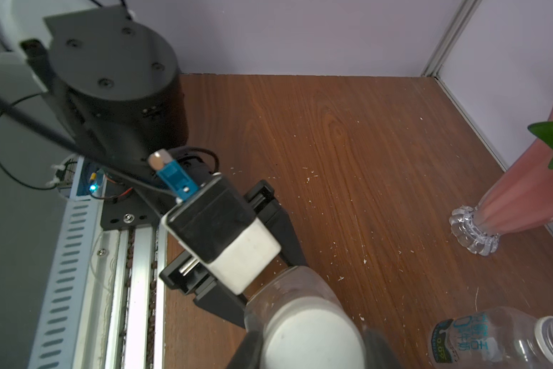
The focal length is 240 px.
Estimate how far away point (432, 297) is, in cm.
38.7
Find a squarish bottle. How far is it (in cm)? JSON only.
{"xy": [494, 347], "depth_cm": 23.8}
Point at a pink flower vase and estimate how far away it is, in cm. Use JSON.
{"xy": [534, 195], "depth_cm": 30.2}
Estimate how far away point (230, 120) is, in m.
0.492
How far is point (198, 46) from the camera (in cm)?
51.1
